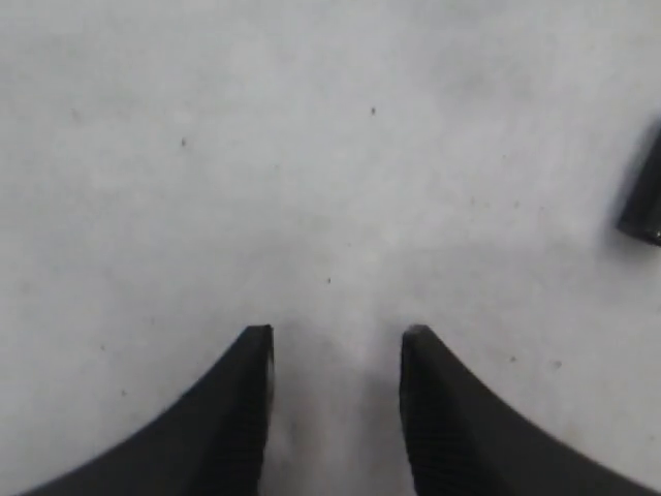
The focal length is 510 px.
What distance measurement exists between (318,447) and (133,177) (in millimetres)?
85

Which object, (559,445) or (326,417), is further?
(326,417)

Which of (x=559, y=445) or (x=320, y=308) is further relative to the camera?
(x=320, y=308)

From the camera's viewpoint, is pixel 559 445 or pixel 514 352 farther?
pixel 514 352

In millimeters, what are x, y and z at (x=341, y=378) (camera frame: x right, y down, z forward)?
(1, 40, 133)

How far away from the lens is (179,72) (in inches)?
4.87

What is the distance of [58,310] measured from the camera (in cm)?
13.0

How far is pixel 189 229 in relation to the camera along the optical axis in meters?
0.128

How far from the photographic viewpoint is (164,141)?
12.5 centimetres

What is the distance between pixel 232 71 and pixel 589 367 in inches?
4.65

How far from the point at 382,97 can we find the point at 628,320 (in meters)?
0.085

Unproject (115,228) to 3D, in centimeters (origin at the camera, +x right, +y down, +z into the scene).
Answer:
(-5.6, 0.1, 12.8)

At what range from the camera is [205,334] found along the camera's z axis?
131 mm

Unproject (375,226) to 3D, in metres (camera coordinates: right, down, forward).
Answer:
(0.010, 0.000, 0.128)

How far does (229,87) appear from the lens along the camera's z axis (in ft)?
0.407

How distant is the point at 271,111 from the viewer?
125 millimetres

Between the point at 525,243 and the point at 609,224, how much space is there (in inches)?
0.84

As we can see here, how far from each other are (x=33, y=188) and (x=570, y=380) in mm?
146

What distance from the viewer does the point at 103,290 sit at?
13.0 centimetres

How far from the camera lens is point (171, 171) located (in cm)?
12.6
